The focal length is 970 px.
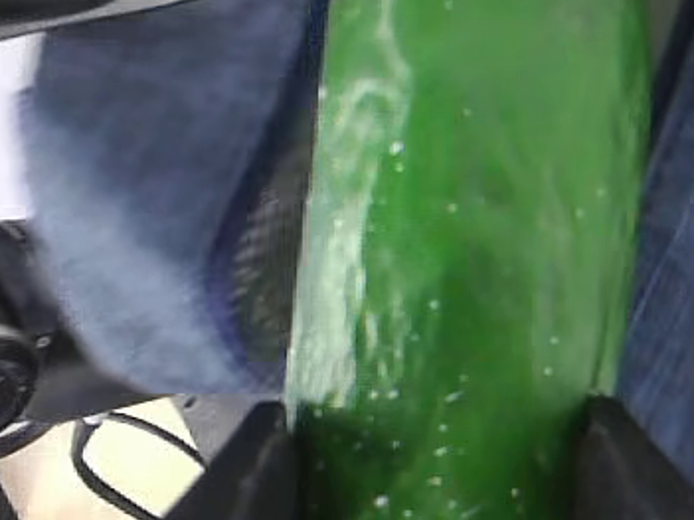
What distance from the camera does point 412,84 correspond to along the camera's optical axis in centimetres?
10.6

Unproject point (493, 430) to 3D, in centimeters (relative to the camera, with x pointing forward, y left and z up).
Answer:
(10.7, -1.6, -1.9)

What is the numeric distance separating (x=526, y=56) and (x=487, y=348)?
33 millimetres

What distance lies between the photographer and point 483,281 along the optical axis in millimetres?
106

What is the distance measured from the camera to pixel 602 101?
109mm

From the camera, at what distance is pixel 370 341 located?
109 millimetres

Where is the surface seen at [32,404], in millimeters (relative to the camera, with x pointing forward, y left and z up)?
(409, 126, -58)

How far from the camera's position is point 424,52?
10.6 cm

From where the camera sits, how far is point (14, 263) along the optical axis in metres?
0.412

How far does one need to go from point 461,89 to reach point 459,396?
34mm

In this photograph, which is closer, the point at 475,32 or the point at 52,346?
the point at 475,32

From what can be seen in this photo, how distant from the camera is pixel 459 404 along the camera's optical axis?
0.106 metres

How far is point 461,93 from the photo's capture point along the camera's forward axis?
10.5 centimetres

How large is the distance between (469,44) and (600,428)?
44mm

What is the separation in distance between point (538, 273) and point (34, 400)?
34.0 centimetres

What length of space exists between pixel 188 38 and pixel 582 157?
0.237 ft

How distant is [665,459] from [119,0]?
0.314 feet

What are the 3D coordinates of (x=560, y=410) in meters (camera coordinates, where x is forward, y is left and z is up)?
(0.111, -0.025, -0.017)

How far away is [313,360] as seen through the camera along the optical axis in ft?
0.375

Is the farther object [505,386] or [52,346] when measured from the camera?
[52,346]
